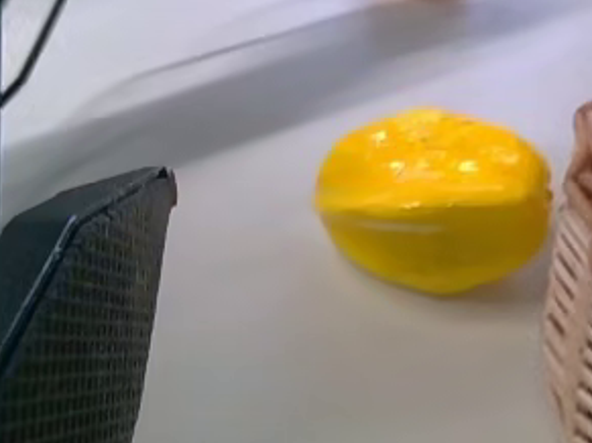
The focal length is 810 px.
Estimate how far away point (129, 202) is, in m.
0.087
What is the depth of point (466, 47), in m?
0.481
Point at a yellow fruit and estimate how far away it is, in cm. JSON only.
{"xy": [434, 202], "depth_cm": 27.8}
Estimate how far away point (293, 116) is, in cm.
41.6
